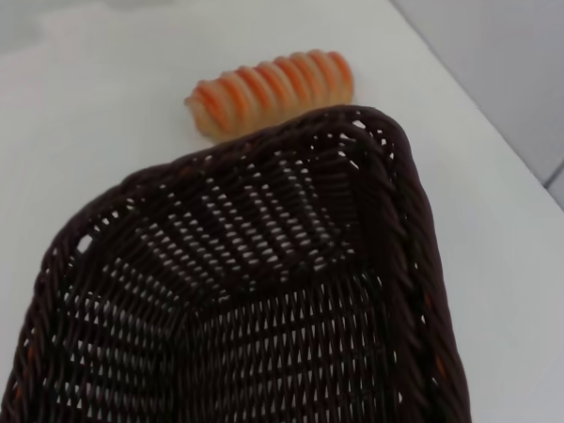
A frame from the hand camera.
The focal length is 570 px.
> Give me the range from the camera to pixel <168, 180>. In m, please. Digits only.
0.333
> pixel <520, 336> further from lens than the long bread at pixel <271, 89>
no
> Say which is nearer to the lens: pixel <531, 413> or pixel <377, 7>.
pixel <531, 413>
